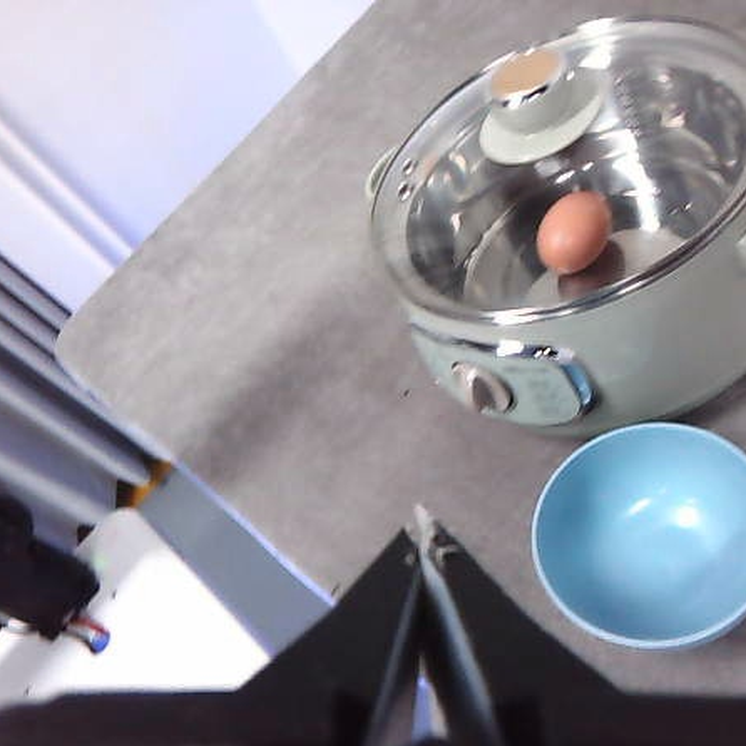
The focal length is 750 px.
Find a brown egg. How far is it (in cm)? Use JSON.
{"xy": [576, 224], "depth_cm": 47.1}
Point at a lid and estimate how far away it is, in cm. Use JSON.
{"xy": [654, 116], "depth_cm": 48.3}
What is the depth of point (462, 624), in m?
0.09
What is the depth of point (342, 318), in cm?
66.1
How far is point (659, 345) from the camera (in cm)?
38.8
